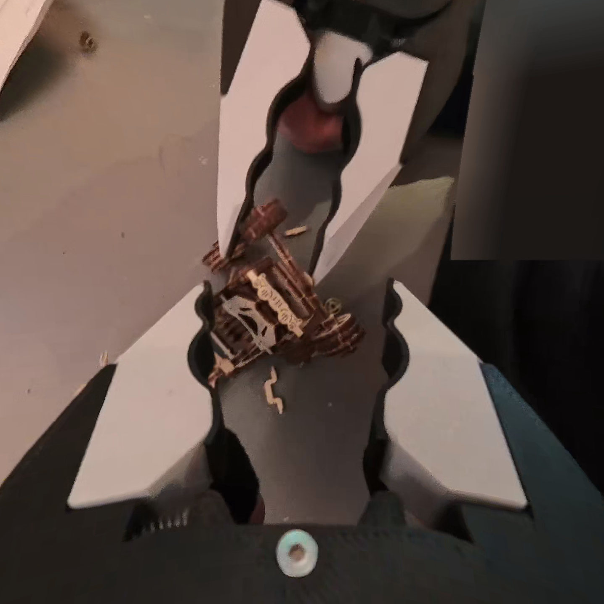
[request] Can you tell how far the wooden model at (271,316) is from the camera?
[reply] 0.145 m
[request] Can you tell how far point (338,18) is from the camera?
[reply] 0.148 m
[request] Depth to point (71,313), please.
[reply] 0.202 m
[request] depth of point (68,422)
[reply] 0.072 m
[request] Estimate the camera's range to point (134,320).
[reply] 0.213 m
[request] Depth comparison between point (146,226) and point (521,571): which is farther?
[reply] Point (146,226)
